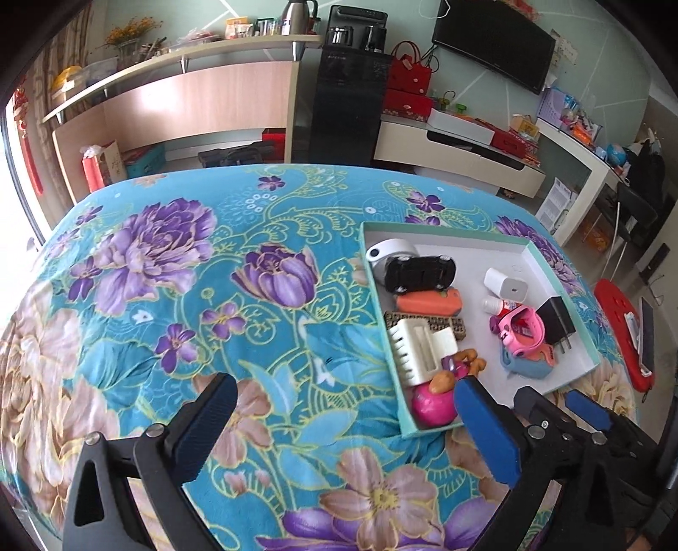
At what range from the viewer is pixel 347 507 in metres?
0.137

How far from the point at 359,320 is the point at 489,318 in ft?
0.488

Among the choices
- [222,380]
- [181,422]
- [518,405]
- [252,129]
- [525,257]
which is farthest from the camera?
[252,129]

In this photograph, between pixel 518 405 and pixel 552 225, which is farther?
pixel 552 225

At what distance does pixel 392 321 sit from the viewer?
221 mm

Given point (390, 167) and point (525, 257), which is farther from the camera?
point (390, 167)

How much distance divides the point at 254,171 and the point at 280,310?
272mm

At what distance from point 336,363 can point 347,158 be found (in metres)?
1.233

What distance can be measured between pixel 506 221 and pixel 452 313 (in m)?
0.303

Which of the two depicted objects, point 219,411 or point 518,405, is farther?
point 518,405

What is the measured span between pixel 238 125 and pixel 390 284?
1386mm

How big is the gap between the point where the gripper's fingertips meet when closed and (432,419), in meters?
0.085

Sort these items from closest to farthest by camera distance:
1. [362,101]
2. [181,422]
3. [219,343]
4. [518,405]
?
1. [181,422]
2. [518,405]
3. [219,343]
4. [362,101]

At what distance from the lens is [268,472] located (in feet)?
0.477

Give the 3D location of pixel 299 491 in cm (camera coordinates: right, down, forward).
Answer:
(-3.0, 13.1, 14.0)

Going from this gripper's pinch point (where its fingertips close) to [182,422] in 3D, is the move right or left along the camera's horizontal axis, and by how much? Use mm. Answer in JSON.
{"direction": "left", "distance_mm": 53}

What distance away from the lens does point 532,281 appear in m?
0.312

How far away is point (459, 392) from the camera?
4.02 inches

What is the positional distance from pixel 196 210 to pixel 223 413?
316mm

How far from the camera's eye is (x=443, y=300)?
0.770ft

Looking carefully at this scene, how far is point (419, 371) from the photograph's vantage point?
0.176m

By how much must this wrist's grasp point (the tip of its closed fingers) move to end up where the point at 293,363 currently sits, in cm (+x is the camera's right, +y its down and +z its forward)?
(-4.1, 1.7, 7.2)

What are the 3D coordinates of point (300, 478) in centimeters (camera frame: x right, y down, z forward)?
(-3.0, 12.3, 14.6)

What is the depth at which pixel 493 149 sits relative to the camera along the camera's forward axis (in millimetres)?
1194

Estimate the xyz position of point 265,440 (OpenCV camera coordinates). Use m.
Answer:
(-0.056, 0.101, 0.160)

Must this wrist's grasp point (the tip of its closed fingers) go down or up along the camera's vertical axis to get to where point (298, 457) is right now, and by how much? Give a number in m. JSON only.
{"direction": "down", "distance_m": 0.076}

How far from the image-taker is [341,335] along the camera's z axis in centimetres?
22.5
